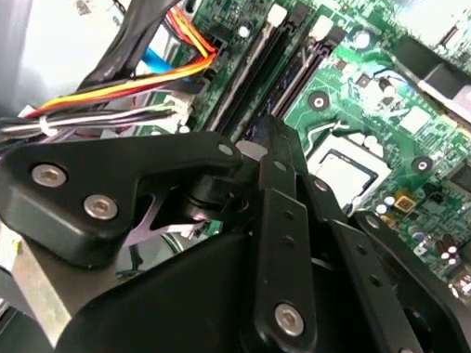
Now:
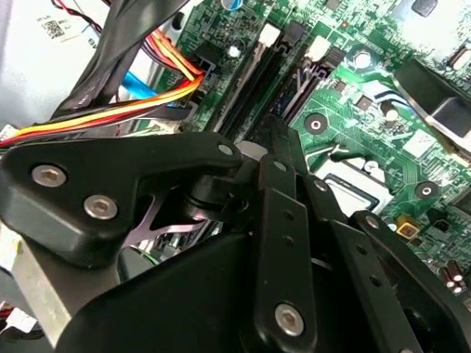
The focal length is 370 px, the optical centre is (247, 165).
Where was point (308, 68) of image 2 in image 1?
[312, 46]
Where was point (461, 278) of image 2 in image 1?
[455, 250]
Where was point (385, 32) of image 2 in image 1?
[383, 13]
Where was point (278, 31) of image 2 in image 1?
[285, 11]
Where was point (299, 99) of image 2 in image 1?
[304, 75]
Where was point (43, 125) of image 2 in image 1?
[69, 96]
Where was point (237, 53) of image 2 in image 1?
[246, 33]
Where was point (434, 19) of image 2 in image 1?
[428, 1]
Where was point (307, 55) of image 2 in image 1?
[310, 34]
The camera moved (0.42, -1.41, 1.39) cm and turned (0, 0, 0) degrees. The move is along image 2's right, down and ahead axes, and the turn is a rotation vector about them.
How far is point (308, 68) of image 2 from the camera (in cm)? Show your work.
In image 1: (312, 46)
Lens distortion: small
Corrected for the turn = (312, 46) rotated by (0, 0, 0) degrees = (312, 46)
Shift in y = 46 - 68 = -22 px
Pixels from centre = 46 - 165 = -119 px
Depth = (focal length * move down - pixels from centre * move ahead) / shift = (370 * (-1.41) - (-119) * 1.39) / (-22) = (-521.7 - (-165.41)) / (-22) = -356.29 / (-22) = 16.2 cm
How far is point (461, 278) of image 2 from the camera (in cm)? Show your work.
In image 1: (455, 250)
Lens distortion: small
Corrected for the turn = (455, 250) rotated by (0, 0, 0) degrees = (455, 250)
Shift in y = 250 - 278 = -28 px
Pixels from centre = 250 - 165 = 85 px
Depth = (focal length * move down - pixels from centre * move ahead) / shift = (370 * (-1.41) - 85 * 1.39) / (-28) = (-521.7 - 118.15) / (-28) = -639.85 / (-28) = 22.9 cm
